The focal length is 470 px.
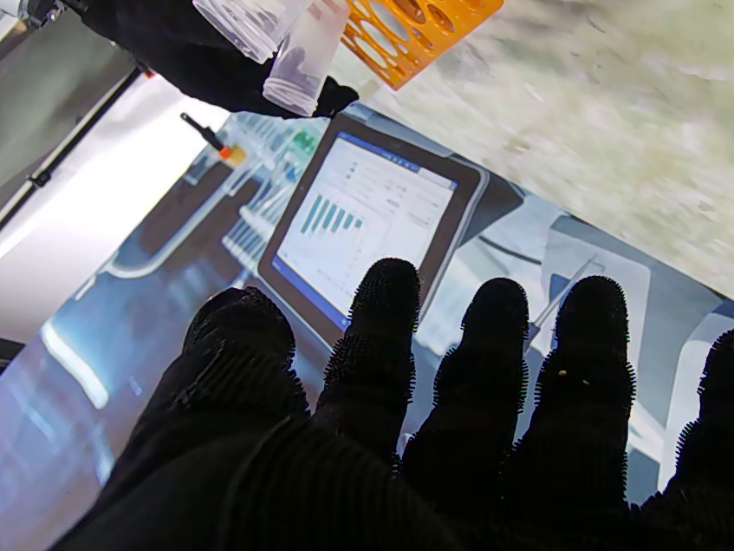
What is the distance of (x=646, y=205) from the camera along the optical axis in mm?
344

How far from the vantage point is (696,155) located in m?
0.244

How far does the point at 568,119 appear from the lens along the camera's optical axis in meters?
0.322

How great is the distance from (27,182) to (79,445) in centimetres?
69.9

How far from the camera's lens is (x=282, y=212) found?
966 millimetres

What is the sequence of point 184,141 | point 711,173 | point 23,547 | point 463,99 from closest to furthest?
point 711,173 < point 463,99 < point 23,547 < point 184,141

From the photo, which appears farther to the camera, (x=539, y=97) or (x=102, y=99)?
(x=102, y=99)

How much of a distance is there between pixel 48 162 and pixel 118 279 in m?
0.420

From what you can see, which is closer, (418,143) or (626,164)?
(626,164)

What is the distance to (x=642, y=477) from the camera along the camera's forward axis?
1.569 feet

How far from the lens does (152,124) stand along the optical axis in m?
1.351

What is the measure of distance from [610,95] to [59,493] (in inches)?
44.04

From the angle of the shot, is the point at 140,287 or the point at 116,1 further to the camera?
the point at 140,287

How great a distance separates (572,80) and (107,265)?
1134 millimetres

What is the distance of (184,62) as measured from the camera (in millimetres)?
322

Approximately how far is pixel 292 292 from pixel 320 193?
0.672 ft

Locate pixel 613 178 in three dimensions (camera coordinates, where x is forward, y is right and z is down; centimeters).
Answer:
(34.8, 19.4, -7.6)

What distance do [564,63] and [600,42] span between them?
1.68 inches

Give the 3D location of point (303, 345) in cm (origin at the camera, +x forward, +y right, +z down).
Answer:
(80.6, -10.0, 11.5)

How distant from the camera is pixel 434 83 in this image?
466 mm

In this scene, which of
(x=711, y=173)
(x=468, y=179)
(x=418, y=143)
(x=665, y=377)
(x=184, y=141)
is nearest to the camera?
(x=711, y=173)

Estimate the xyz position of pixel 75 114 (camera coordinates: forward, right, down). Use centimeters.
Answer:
(136.8, -75.6, -42.2)

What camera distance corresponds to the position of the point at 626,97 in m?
0.251
